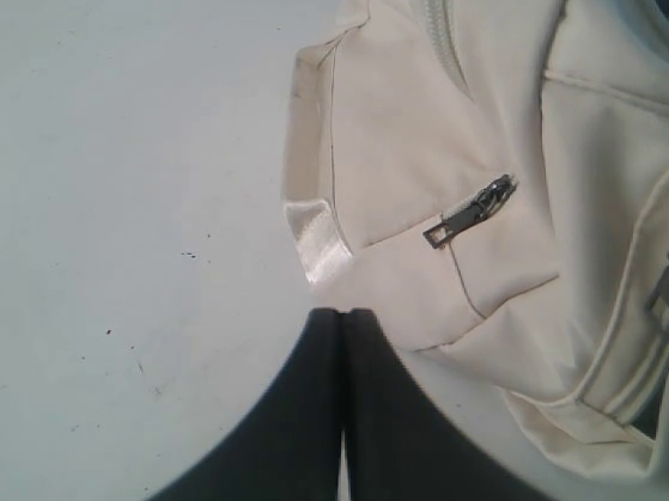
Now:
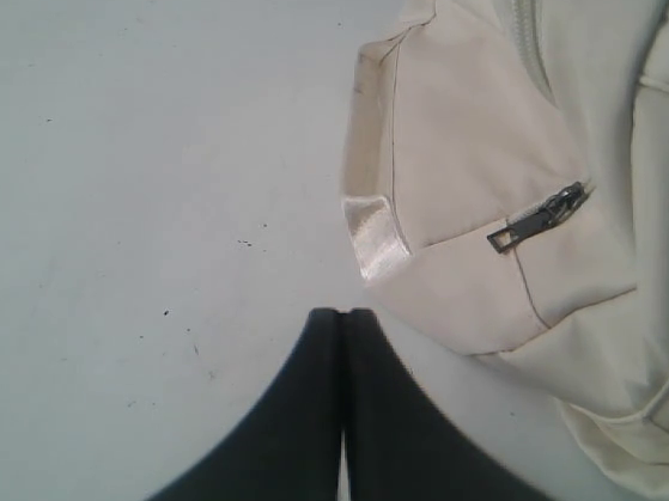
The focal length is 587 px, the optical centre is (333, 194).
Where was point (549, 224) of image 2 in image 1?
[481, 217]
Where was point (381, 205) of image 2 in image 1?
[322, 208]
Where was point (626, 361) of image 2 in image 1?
[555, 346]
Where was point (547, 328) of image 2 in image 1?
[483, 318]
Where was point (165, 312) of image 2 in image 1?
[108, 331]
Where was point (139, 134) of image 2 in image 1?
[75, 150]
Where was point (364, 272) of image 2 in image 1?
[309, 276]
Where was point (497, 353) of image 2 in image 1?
[438, 347]
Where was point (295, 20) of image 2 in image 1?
[233, 27]
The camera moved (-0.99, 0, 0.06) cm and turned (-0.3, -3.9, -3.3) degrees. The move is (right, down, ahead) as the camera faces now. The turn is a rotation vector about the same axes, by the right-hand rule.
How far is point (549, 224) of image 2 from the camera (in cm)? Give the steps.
Match in image 1: (481, 217)
Lens distortion: small
With the camera's turn undone = (481, 217) rotated by (0.3, 3.9, 3.3) degrees = (523, 224)
Shift in x = 523 - 549 = -26 px
Pixels from centre = 523 - 333 = 190 px
Depth = (focal length * move right - pixels from centre * move ahead) / shift = (587 * (-0.99) - 190 * 0.06) / (-26) = (-581.13 - 11.4) / (-26) = -592.53 / (-26) = 22.8 cm
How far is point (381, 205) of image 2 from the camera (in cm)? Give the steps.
Match in image 1: (322, 208)
Lens distortion: small
With the camera's turn undone = (322, 208) rotated by (0.3, 3.9, 3.3) degrees = (361, 205)
Shift in x = 361 - 381 = -20 px
Pixels from centre = 361 - 333 = 28 px
Depth = (focal length * move right - pixels from centre * move ahead) / shift = (587 * (-0.99) - 28 * 0.06) / (-20) = (-581.13 - 1.68) / (-20) = -582.81 / (-20) = 29.1 cm
